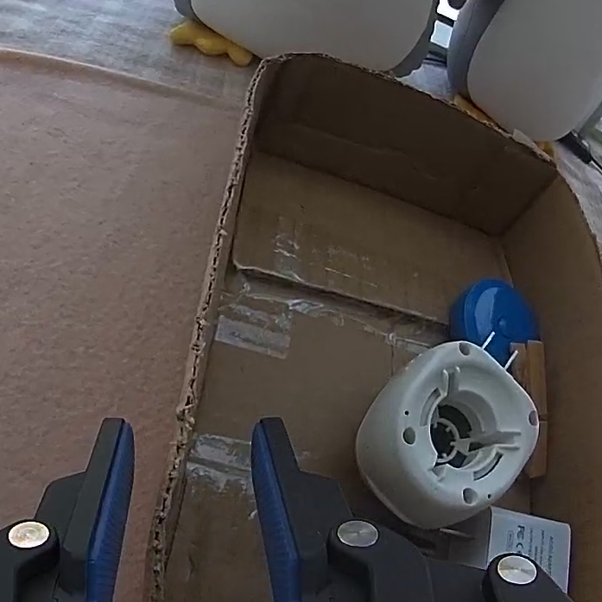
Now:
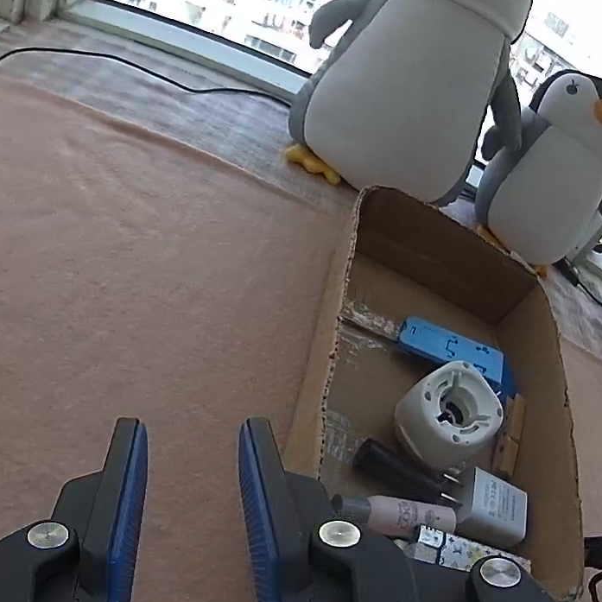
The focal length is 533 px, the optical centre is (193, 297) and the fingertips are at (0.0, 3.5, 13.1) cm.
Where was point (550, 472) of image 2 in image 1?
out of view
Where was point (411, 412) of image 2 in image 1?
[382, 456]
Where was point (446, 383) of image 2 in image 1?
[436, 392]
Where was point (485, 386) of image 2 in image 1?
[502, 377]
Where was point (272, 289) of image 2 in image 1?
[142, 244]
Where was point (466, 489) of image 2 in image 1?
[480, 537]
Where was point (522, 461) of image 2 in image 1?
[557, 456]
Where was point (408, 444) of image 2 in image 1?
[384, 505]
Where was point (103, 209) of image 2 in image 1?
out of view
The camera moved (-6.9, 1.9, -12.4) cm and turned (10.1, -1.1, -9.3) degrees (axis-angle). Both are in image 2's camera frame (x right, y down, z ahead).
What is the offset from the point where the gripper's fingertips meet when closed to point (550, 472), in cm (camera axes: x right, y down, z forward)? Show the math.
In image 1: out of view, so can't triangulate
Depth by eye ~ 25.3 cm
Right of the camera ~ 21.2 cm
Down from the camera ~ 10.4 cm
Offset = (right, down, depth) - fingertips = (21.2, 10.4, 25.3) - (0.0, 3.5, 13.1) = (21.2, 6.9, 12.2) cm
Between the fingers? no
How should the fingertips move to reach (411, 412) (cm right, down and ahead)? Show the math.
In image 1: (382, 456)
Lens distortion: noticeable, but triangulation still works here
Corrected for the turn = (382, 456) rotated by (-10.1, 1.1, 9.3) degrees = (370, 599)
Shift in y = 599 - 412 = 187 px
Pixels from centre = 599 - 297 = 302 px
Depth = (focal length * move down - pixels from centre * move ahead) / shift = (533 * 1.9 - 302 * (-12.4)) / 187 = (1012.7 - (-3744.8)) / 187 = 4757.5 / 187 = 25.4 cm
Right of the camera ~ 11.2 cm
Down from the camera ~ 5.9 cm
Offset = (right, down, depth) - fingertips = (11.2, 5.9, 25.4) - (0.0, 3.5, 13.1) = (11.2, 2.4, 12.3) cm
Between the fingers? no
